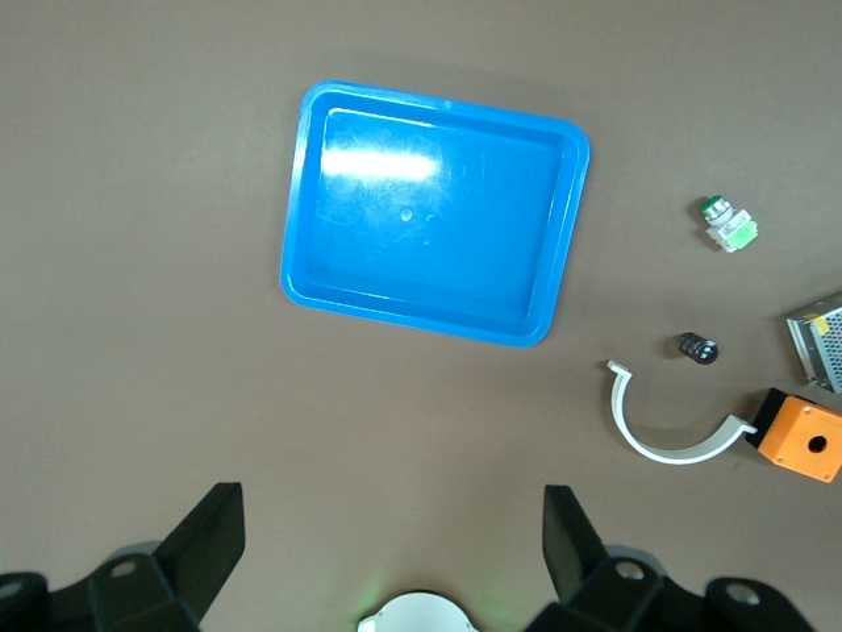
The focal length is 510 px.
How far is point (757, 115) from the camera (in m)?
0.57
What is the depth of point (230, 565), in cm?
14.1
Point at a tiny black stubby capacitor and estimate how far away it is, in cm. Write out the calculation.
Location: (697, 348)
Edge pixels: (679, 341), (715, 356)
Span in pixels = sqrt((715 - 679)**2 + (356 - 341)**2) = 39 px
Real span ~ 4.3 cm
Distance = focal length * real span / span in pixels = 510 * 4.3 / 39 = 56.2 cm
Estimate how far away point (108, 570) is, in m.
0.10
